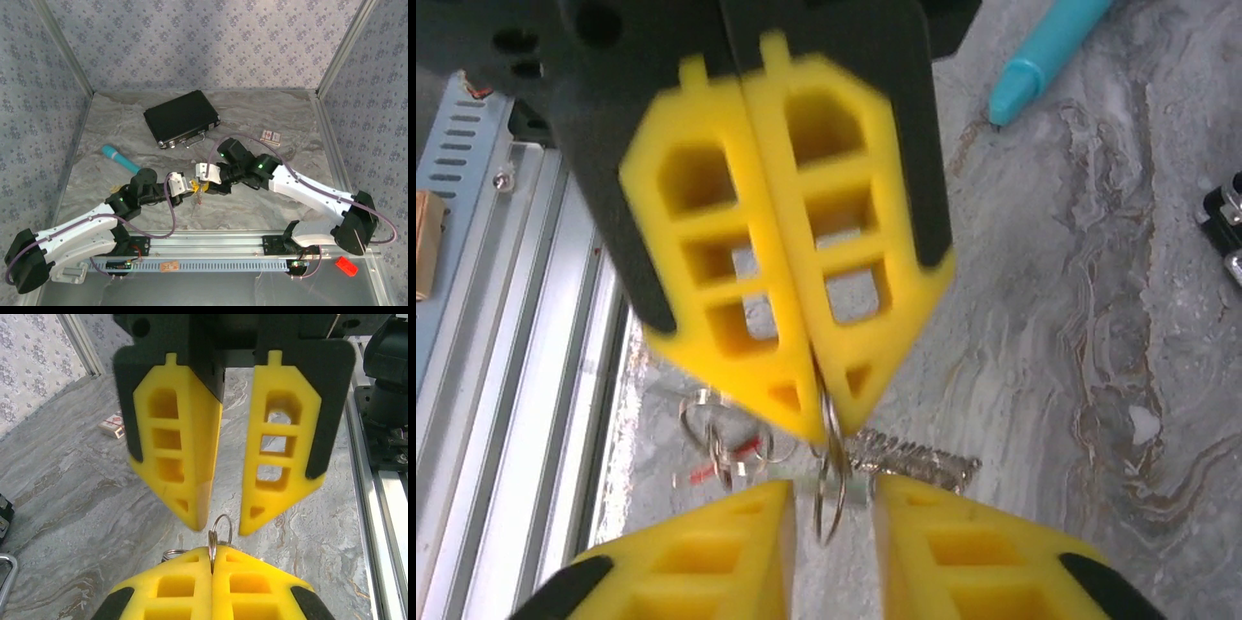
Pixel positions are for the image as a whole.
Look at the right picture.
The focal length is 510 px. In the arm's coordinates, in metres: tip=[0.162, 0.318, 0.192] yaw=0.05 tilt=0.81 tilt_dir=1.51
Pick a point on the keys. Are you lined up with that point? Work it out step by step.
Keys: pixel (728, 454)
Going straight down, the gripper lands at: (797, 500)
Error right in the image ≈ -0.036 m
Error up in the image ≈ 0.023 m
Image right, in the arm's axes = (cos(yaw), sin(yaw)) = (cos(0.05), sin(0.05)) = (0.999, 0.050)
Image up, in the arm's axes = (-sin(yaw), cos(yaw)) = (-0.050, 0.999)
Move = error right × image right + error up × image up = -0.036 × (0.999, 0.050) + 0.023 × (-0.050, 0.999) = (-0.037, 0.021) m
Goal = tip + move = (0.162, 0.318) + (-0.037, 0.021) = (0.125, 0.339) m
Distance to move = √((-0.037)² + 0.021²) = 0.043 m
Lined up (within 0.02 m)? 0.043 ≥ 0.02, so no
